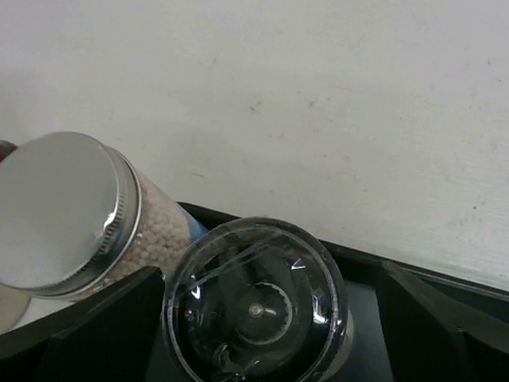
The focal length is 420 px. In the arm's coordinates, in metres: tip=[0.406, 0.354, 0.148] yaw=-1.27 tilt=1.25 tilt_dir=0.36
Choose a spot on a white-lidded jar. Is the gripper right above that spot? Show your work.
White-lidded jar: pixel (70, 220)
Where the gripper would land: (268, 273)
Offset right in the picture ≈ -0.060 m
Offset up in the picture ≈ 0.013 m
Picture right, in the arm's axes = (cos(yaw), sin(yaw)) = (cos(-1.27), sin(-1.27)) = (0.296, -0.955)
Picture up, in the arm's axes = (-sin(yaw), cos(yaw)) = (0.955, 0.296)
Move = offset right × picture right + offset up × picture up = -0.060 × (0.296, -0.955) + 0.013 × (0.955, 0.296) = (-0.005, 0.061) m
New position = tip + move = (0.406, 0.354) + (-0.005, 0.061) = (0.401, 0.415) m
Length of the move = √((-0.005)² + 0.061²) = 0.061 m
Lined up (within 0.02 m)? 0.061 ≥ 0.02, so no
